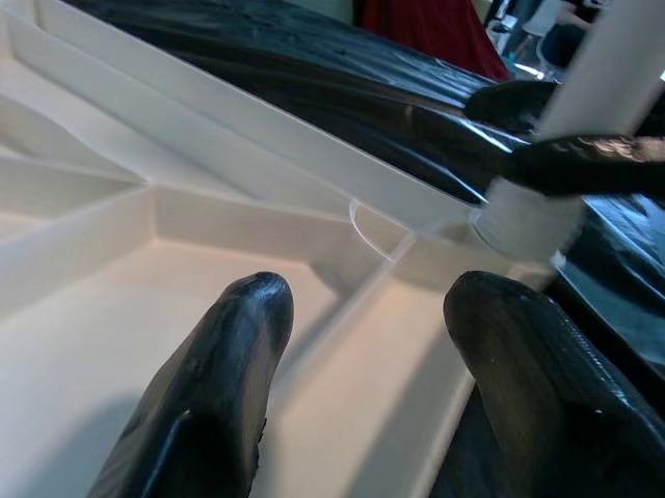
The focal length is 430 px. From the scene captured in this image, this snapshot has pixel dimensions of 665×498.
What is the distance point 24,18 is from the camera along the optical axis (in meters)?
0.268

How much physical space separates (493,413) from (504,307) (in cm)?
2.1

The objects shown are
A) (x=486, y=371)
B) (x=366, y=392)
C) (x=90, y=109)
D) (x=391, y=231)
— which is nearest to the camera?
(x=486, y=371)

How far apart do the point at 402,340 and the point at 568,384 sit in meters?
0.100

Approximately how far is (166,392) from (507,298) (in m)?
0.060

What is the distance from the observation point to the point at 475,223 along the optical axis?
19.5 centimetres

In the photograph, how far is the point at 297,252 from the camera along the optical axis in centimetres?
17.8

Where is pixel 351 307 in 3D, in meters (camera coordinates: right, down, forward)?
(0.006, 0.020, 0.149)

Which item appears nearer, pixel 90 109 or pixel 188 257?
pixel 188 257

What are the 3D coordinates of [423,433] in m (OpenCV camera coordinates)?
(0.026, 0.055, 0.127)

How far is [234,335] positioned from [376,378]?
0.084 metres

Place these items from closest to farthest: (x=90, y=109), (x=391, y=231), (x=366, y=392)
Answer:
(x=366, y=392) → (x=391, y=231) → (x=90, y=109)

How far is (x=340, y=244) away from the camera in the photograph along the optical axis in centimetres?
17.9

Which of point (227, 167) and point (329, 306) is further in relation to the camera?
point (227, 167)

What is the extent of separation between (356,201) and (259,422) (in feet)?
0.438

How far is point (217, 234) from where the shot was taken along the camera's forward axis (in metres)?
0.176

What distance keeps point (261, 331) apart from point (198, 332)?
1.2cm

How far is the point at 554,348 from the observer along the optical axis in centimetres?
6.6

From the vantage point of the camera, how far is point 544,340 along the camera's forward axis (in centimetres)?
6.8

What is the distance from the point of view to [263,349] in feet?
0.259

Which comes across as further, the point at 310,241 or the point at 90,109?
the point at 90,109

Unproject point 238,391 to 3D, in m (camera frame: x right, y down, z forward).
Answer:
(-0.015, 0.021, 0.064)

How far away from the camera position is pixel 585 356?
2.55 inches
